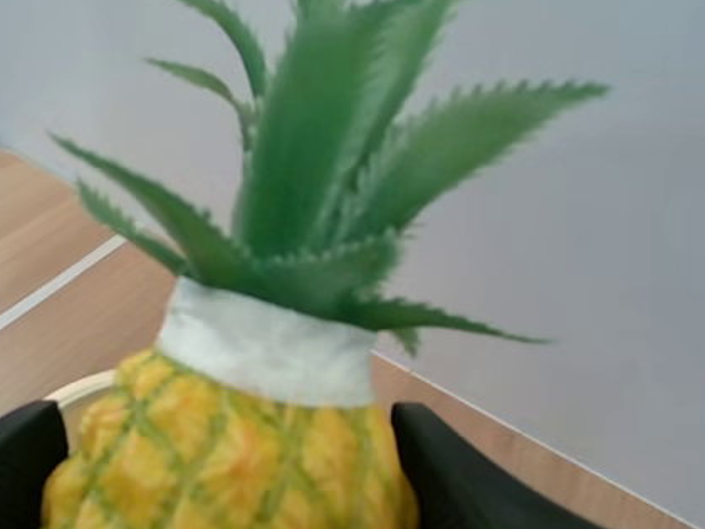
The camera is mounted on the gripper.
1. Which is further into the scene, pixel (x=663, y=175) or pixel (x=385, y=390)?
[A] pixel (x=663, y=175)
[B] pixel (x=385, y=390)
[B] pixel (x=385, y=390)
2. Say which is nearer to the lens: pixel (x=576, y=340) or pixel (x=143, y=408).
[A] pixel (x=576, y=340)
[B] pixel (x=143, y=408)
[B] pixel (x=143, y=408)
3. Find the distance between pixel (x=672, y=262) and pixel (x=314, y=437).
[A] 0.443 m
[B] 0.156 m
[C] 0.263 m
[C] 0.263 m
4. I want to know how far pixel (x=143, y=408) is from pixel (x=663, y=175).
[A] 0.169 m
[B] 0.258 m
[B] 0.258 m
